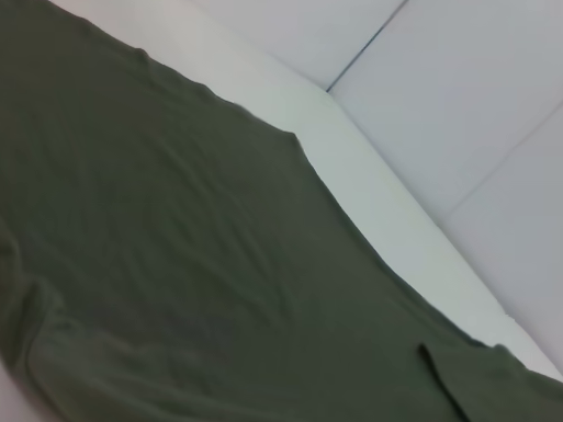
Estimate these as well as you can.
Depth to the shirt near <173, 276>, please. about 16.0 inches
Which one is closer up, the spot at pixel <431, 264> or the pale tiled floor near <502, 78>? the spot at pixel <431, 264>
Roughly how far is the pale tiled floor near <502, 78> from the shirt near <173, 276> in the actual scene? about 33.0 inches
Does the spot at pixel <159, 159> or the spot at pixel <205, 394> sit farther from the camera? the spot at pixel <159, 159>
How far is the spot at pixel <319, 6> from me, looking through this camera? about 45.8 inches
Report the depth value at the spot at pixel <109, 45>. about 25.4 inches
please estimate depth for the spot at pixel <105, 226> about 15.6 inches
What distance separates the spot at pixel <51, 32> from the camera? about 22.4 inches
